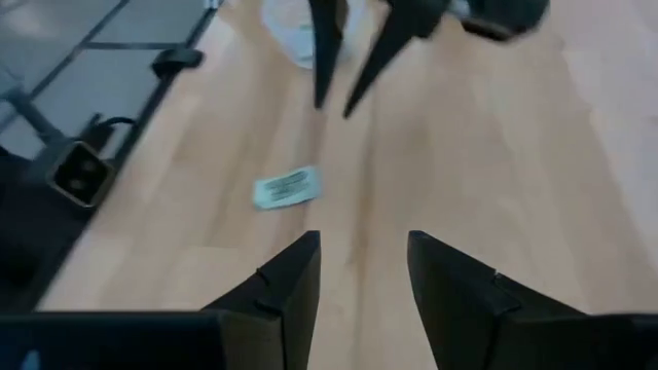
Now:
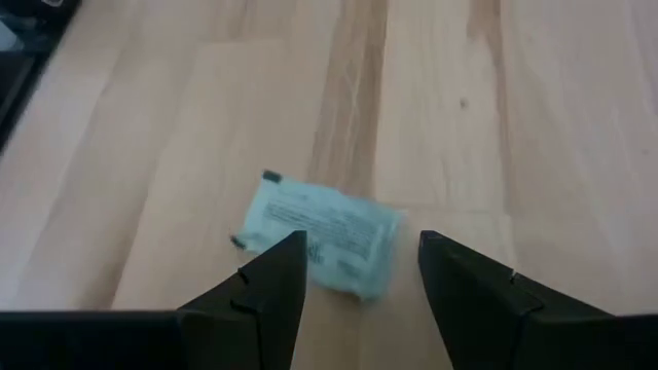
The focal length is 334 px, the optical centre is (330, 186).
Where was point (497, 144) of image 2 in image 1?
[352, 342]
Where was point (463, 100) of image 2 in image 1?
[338, 309]
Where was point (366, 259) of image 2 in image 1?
out of view
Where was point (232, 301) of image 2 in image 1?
on the gripper
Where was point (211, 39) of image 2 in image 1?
[192, 244]
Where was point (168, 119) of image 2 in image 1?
[156, 303]
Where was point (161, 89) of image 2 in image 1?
[154, 279]
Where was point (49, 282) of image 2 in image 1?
out of view
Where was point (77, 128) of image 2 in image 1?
[90, 303]
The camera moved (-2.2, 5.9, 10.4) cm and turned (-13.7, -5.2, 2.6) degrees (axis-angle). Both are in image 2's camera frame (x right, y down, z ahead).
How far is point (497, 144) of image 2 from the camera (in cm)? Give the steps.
In image 1: (352, 342)
Lens distortion: small
Without the rotation = (352, 342) rotated by (13.7, 5.2, -2.6) degrees = (385, 252)
Shift in x = 385 - 497 = -112 px
Pixels from centre = 385 - 330 = 55 px
Depth = (focal length * move right - pixels from centre * move ahead) / shift = (334 * (-2.2) - 55 * 10.4) / (-112) = (-734.8 - 572) / (-112) = -1306.8 / (-112) = 11.7 cm
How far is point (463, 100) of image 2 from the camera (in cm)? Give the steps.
In image 1: (338, 309)
Lens distortion: small
Without the rotation = (338, 309) rotated by (13.7, 5.2, -2.6) degrees = (371, 224)
Shift in y = 224 - 100 = 124 px
Pixels from centre = 224 - 186 = 38 px
Depth = (focal length * move down - pixels from centre * move ahead) / shift = (334 * 5.9 - 38 * 10.4) / 124 = (1970.6 - 395.2) / 124 = 1575.4 / 124 = 12.7 cm
